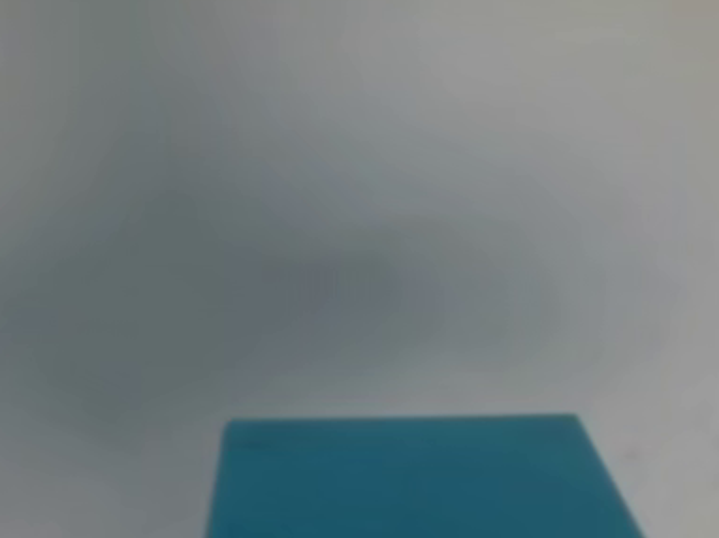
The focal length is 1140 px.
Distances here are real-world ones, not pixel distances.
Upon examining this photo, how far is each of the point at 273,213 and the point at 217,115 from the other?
0.020m

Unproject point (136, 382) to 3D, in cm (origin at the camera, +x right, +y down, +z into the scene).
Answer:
(-4.2, 2.1, 21.3)

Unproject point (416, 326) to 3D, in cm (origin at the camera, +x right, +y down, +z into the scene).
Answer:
(1.1, 1.1, 21.9)

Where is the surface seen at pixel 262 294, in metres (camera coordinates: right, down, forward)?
(-0.018, 0.005, 0.215)

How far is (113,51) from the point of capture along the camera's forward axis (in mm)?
207

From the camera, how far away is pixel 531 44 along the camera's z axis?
8.55 inches

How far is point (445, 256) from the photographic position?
0.717 feet

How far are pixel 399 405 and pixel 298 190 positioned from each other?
4.6 centimetres

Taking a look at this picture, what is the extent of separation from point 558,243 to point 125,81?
0.282 ft

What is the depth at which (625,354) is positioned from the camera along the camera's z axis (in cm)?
22.5

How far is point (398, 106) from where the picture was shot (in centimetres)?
21.5

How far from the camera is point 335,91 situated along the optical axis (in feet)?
0.699

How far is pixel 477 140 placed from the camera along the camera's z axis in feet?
0.713

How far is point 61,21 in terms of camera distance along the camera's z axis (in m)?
0.206

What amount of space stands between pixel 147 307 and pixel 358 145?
49 mm

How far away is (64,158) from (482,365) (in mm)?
87

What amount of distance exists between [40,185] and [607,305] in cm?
10.9

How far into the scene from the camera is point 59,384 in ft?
0.694
